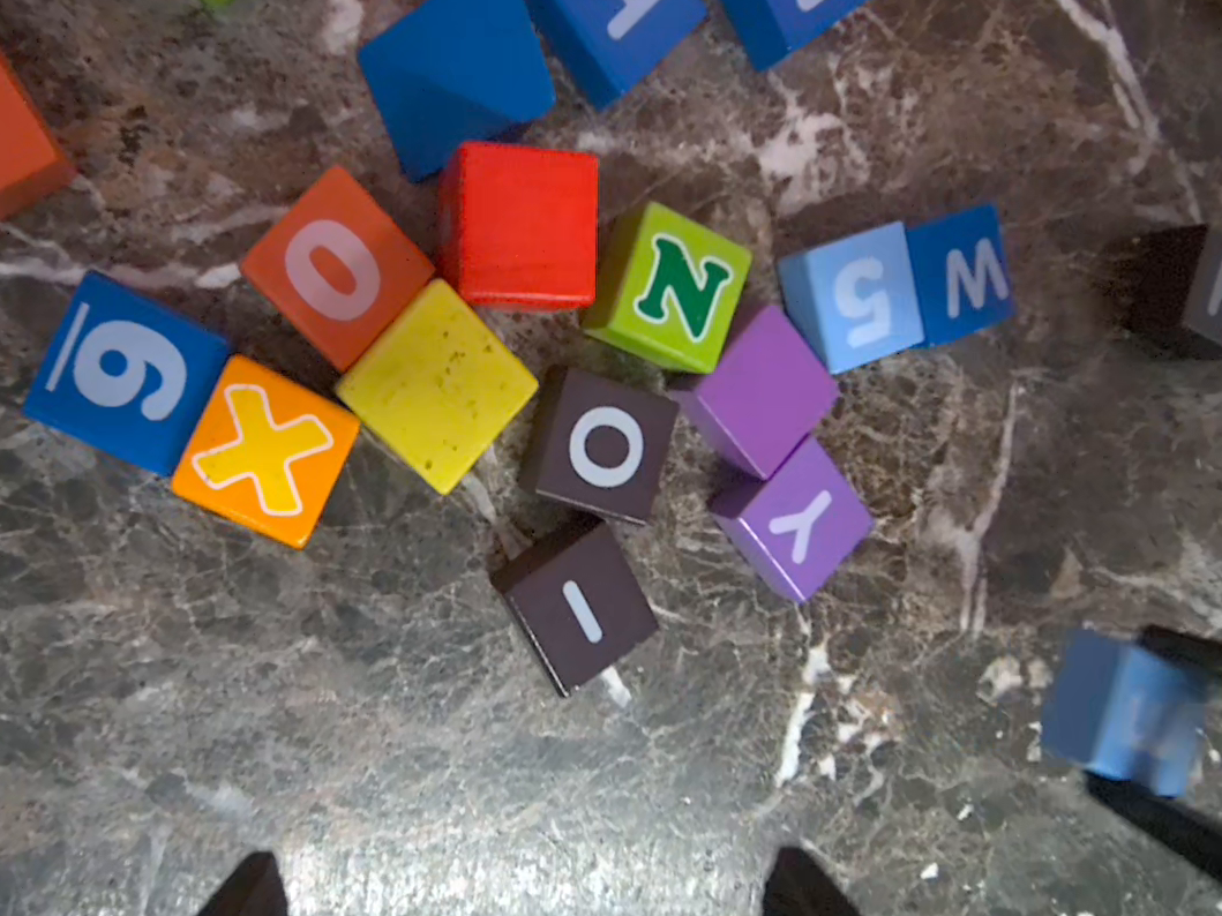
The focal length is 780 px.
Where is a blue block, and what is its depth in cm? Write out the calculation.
Pixel: (128, 377)
Edges: (94, 447), (161, 307)
Span in pixels = sqrt((161 - 94)**2 + (447 - 307)**2) = 155 px
True span ~ 2.9 cm
Distance from the camera = focal length * true span / span in pixels = 780 * 2.9 / 155 = 14.6 cm
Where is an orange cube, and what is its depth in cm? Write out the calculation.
Pixel: (336, 262)
Edges: (288, 318), (391, 218)
Span in pixels = sqrt((391 - 288)**2 + (318 - 218)**2) = 144 px
True span ~ 2.9 cm
Distance from the camera = focal length * true span / span in pixels = 780 * 2.9 / 144 = 15.7 cm
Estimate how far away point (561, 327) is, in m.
0.192
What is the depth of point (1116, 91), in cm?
23.2
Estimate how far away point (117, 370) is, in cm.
15.3
